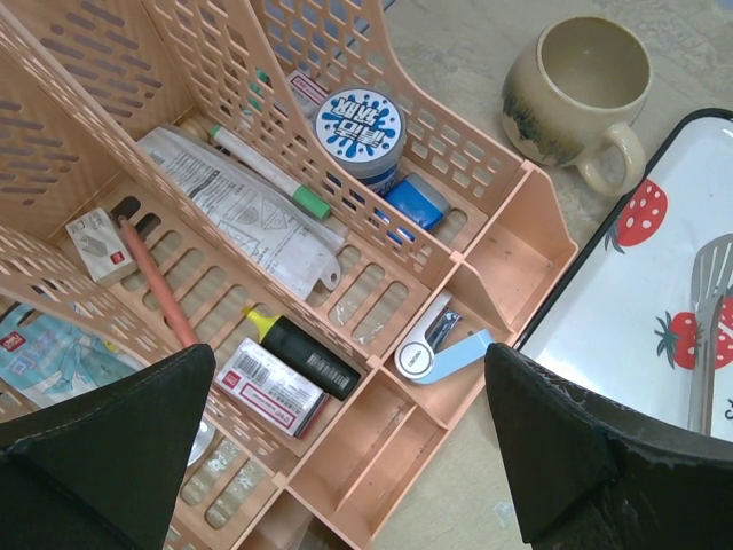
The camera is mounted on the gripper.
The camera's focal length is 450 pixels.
[request] If each half of the frame held a separate inventory, which half's inventory, left or right, would be missing the desk organizer seen at (97,71)?
[reply] right
[request] The desk organizer seen at (97,71) never gets reached by a sideways scan starting at the image centre if the scan goes which way, left or right?
[reply] right
